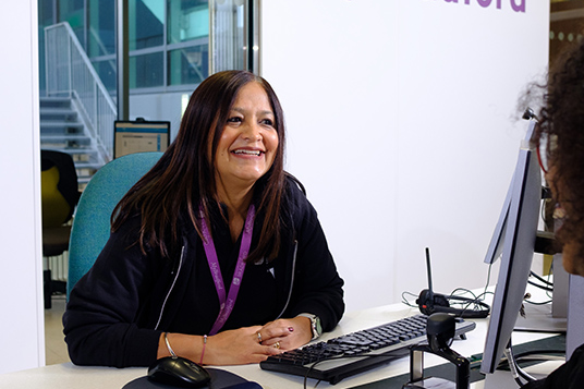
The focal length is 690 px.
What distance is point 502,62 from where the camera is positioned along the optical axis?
161 inches

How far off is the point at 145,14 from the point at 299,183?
4.70 metres

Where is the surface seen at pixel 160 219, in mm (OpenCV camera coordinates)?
(-309, 59, 1644)

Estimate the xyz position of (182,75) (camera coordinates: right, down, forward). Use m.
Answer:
(-1.02, -1.11, 6.42)

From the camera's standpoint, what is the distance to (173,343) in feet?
4.79

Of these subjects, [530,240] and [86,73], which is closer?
[530,240]

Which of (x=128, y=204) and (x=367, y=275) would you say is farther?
(x=367, y=275)

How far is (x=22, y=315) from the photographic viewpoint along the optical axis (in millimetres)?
2770

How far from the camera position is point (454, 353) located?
3.33 ft

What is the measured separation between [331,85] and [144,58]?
10.6 ft

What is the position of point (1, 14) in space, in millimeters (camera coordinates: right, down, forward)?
(-1098, -682, 2645)

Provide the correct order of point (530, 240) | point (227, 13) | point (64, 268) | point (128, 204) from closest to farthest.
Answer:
point (530, 240) < point (128, 204) < point (227, 13) < point (64, 268)

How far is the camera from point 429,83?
12.5 ft

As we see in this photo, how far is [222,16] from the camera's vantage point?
3345mm

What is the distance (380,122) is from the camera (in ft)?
12.0

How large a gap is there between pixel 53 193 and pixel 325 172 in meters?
2.09

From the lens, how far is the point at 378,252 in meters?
3.66

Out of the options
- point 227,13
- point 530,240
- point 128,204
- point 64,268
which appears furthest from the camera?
point 64,268

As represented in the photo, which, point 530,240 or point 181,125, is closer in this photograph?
point 530,240

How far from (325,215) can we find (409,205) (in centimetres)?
56

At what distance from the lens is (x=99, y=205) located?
5.88ft

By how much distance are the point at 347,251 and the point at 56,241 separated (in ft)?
6.14

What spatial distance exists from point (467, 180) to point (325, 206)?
1030mm
